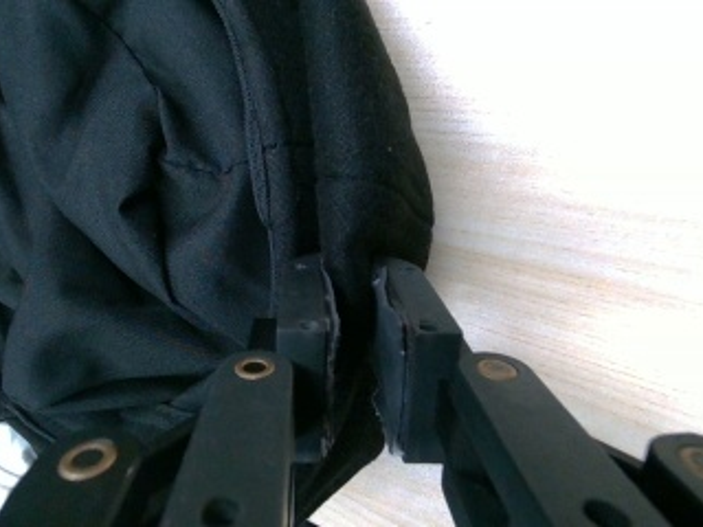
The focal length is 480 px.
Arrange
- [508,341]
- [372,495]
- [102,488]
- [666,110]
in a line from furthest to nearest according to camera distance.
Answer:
[372,495] → [508,341] → [666,110] → [102,488]

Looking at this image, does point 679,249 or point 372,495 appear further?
point 372,495

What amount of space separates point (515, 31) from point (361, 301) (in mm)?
93

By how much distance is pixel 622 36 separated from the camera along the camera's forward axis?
0.127 metres

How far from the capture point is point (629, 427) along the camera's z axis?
0.136 meters

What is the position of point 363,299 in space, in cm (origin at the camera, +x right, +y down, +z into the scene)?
(0.2, 0.7, 9.7)

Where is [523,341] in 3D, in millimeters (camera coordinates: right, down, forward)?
(50, 23, 144)

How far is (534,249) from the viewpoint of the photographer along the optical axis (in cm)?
14.0

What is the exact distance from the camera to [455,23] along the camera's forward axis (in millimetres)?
142

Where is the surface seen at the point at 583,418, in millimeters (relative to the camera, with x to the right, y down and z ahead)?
(65, 44, 140)

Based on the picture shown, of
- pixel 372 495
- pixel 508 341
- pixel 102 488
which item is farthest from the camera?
pixel 372 495

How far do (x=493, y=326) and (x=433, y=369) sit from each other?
0.251 ft

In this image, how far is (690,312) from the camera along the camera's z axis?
0.128 meters

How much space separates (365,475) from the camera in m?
0.169

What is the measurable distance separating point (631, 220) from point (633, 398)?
0.048m

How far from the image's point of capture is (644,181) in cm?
12.9

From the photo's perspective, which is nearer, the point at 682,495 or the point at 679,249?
the point at 682,495

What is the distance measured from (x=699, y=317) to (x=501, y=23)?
0.305 feet

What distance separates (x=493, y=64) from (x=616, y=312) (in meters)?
0.076

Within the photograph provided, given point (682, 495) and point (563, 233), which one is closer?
point (682, 495)

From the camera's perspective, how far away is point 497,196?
5.63 inches

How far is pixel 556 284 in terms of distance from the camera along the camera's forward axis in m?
0.139

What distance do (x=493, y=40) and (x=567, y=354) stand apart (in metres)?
0.091
